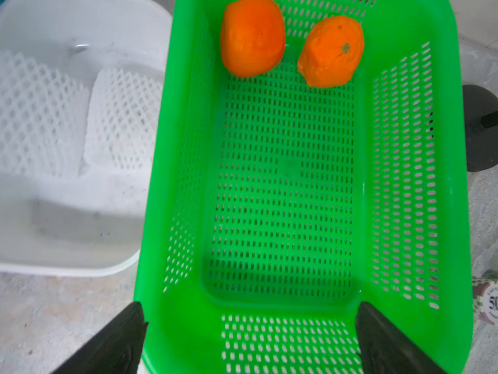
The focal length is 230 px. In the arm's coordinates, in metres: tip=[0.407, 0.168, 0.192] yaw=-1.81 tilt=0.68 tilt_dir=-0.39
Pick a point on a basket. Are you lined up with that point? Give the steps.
Basket: pixel (176, 161)
Going straight down, the gripper lands at: (229, 261)
Offset right in the image ≈ -0.048 m
Offset up in the image ≈ 0.080 m
Image right, in the arm's axes = (cos(yaw), sin(yaw)) = (cos(-1.81), sin(-1.81)) = (-0.237, -0.972)
Image up, in the arm's axes = (-sin(yaw), cos(yaw)) = (0.972, -0.237)
Move = offset right × image right + offset up × image up = -0.048 × (-0.237, -0.972) + 0.080 × (0.972, -0.237) = (0.089, 0.028) m
New position = tip + move = (0.407, 0.168) + (0.089, 0.028) = (0.496, 0.196) m
Length of the move = √(0.089² + 0.028²) = 0.093 m
Lined up (within 0.02 m)? 0.093 ≥ 0.02, so no
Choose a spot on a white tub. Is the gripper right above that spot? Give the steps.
White tub: pixel (34, 240)
Going straight down, the gripper lands at: (229, 261)
Offset right in the image ≈ -0.200 m
Offset up in the image ≈ 0.020 m
Image right, in the arm's axes = (cos(yaw), sin(yaw)) = (cos(-1.81), sin(-1.81)) = (-0.237, -0.972)
Image up, in the arm's axes = (-sin(yaw), cos(yaw)) = (0.972, -0.237)
Move = offset right × image right + offset up × image up = -0.200 × (-0.237, -0.972) + 0.020 × (0.972, -0.237) = (0.067, 0.190) m
New position = tip + move = (0.407, 0.168) + (0.067, 0.190) = (0.474, 0.358) m
Length of the move = √(0.067² + 0.190²) = 0.201 m
Lined up (within 0.02 m)? 0.201 ≥ 0.02, so no
